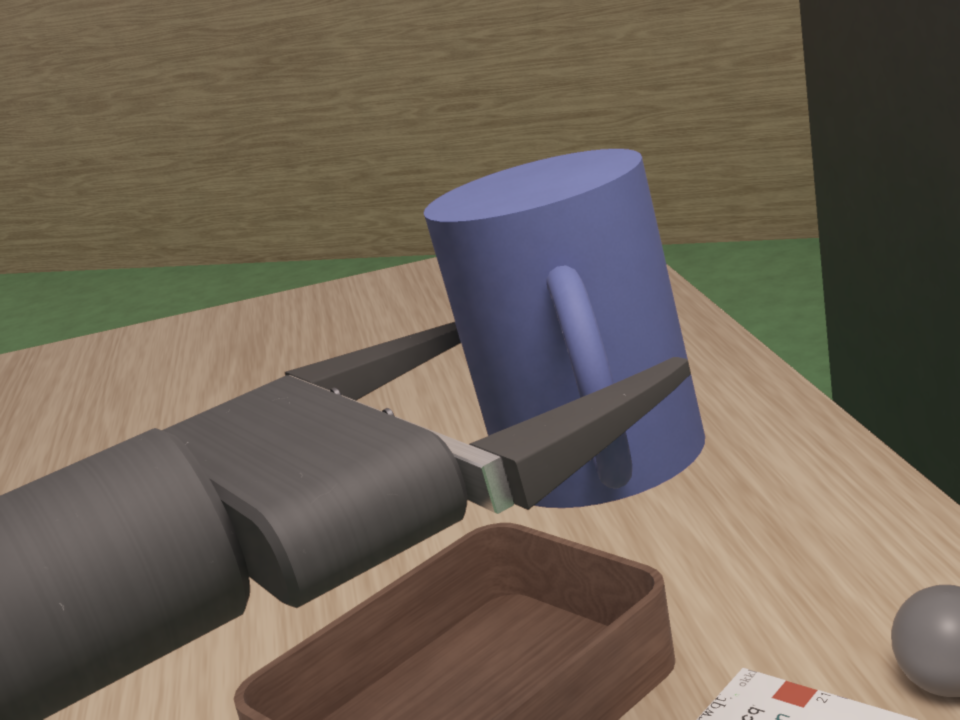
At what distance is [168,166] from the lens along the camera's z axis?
13.438ft

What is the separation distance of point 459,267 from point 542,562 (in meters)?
0.433

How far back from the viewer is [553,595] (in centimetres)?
79.0

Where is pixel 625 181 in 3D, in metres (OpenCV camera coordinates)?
(0.043, -0.053, 0.374)

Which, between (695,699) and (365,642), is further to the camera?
(365,642)

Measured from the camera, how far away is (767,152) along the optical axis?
10.811 ft

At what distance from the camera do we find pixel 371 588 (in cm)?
85.9

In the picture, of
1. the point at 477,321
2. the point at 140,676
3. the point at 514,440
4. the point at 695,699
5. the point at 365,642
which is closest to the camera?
the point at 514,440

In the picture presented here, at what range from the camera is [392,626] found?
2.478 feet

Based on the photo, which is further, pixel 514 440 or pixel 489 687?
pixel 489 687

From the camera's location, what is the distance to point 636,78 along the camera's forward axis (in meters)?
3.356

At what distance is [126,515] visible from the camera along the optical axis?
0.307 metres

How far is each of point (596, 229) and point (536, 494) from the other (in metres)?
0.095

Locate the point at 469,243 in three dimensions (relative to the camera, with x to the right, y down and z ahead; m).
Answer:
(-0.003, -0.034, 0.375)

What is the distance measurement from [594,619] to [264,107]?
330.6 centimetres

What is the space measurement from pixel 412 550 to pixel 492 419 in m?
0.510

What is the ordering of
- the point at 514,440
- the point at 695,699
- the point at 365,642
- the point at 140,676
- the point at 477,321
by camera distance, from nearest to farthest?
the point at 514,440 < the point at 477,321 < the point at 695,699 < the point at 365,642 < the point at 140,676

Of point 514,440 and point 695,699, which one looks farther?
point 695,699

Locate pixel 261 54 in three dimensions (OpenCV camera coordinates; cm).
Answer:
(-65.4, -91.5, 378.8)

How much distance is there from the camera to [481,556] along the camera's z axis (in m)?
0.801

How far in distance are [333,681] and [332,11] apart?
10.361 feet

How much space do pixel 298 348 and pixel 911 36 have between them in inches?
28.26

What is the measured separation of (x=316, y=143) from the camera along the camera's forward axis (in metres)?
3.836
